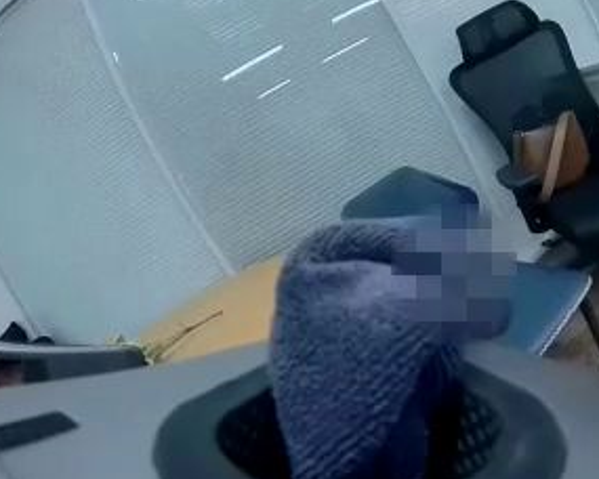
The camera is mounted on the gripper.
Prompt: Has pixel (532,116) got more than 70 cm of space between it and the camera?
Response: Yes.

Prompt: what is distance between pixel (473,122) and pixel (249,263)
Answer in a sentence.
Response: In the real scene, pixel (473,122) and pixel (249,263) are separated by 106.0 cm, point to point.

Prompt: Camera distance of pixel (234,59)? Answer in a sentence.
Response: Looking through the camera, pixel (234,59) is about 106.0 cm away.

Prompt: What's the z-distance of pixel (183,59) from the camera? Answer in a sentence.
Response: Relative to the camera, pixel (183,59) sits at a depth of 106.4 cm.

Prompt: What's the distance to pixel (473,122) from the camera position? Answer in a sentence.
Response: Along the camera's viewing axis, pixel (473,122) is 108.4 cm out.

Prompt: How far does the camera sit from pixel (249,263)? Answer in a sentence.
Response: Along the camera's viewing axis, pixel (249,263) is 127.1 cm out.

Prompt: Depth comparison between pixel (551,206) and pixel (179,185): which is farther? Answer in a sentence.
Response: Checking pixel (551,206) against pixel (179,185), the farther from the camera turns out to be pixel (179,185).

